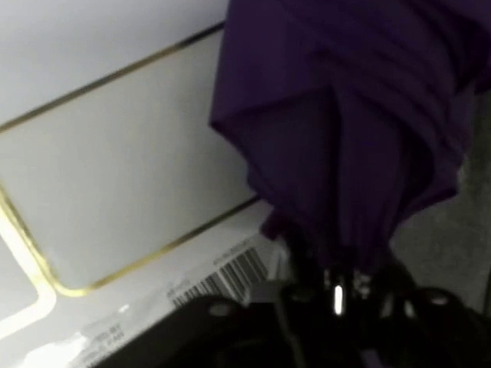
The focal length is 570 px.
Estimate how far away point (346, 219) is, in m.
0.142
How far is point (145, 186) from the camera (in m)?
0.173
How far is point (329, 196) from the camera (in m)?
0.143
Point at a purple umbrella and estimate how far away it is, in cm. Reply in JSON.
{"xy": [362, 69], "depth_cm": 13.6}
